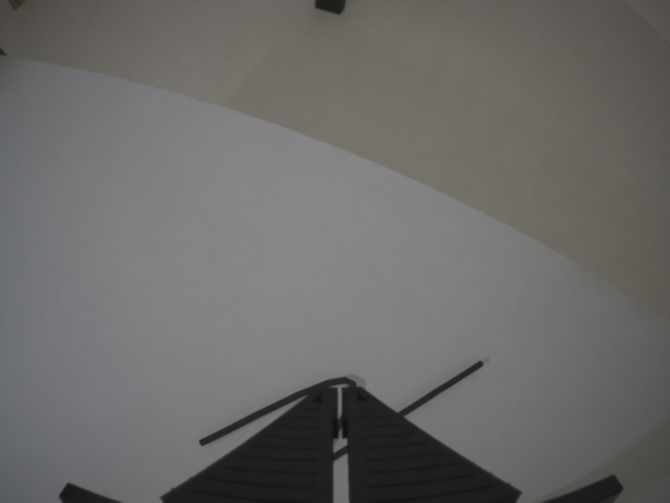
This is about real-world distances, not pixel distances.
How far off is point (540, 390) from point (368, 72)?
1320 mm

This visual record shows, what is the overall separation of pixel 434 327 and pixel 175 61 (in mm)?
1494

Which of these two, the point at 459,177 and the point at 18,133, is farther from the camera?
the point at 459,177

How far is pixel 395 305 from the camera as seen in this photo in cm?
23.0

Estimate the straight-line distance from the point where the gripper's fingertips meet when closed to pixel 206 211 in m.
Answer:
0.18

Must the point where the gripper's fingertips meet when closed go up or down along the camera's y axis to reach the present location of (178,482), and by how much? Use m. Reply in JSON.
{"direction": "down", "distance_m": 0.117}

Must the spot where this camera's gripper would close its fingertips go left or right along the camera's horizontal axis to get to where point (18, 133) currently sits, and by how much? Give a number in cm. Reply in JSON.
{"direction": "left", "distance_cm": 34.5}

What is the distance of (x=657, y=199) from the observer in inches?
50.91

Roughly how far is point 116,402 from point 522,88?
70.60 inches

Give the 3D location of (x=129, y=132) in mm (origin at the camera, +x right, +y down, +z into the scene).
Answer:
(-179, -103, 244)

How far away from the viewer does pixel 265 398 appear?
206mm

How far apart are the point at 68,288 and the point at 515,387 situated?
360mm

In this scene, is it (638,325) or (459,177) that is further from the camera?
(459,177)

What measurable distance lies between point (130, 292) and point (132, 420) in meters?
0.09

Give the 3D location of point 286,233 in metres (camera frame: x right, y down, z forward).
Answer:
(-0.034, -0.013, 0.235)

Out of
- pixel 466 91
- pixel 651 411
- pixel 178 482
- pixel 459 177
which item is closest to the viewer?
pixel 178 482

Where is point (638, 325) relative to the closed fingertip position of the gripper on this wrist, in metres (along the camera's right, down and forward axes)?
(0.317, 0.029, 0.142)

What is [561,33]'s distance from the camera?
1547mm

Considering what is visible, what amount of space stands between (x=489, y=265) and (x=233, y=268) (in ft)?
0.63

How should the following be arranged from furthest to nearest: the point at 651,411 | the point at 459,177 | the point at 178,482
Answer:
the point at 459,177, the point at 651,411, the point at 178,482

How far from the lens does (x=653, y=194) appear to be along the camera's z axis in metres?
1.30

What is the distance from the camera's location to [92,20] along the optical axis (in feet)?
4.07

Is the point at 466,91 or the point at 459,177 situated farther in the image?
the point at 466,91

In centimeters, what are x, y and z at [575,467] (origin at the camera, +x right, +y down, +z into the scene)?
(21.8, 19.5, 20.7)

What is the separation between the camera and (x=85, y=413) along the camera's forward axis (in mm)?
186

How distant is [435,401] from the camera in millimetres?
215

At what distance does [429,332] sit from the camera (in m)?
0.23
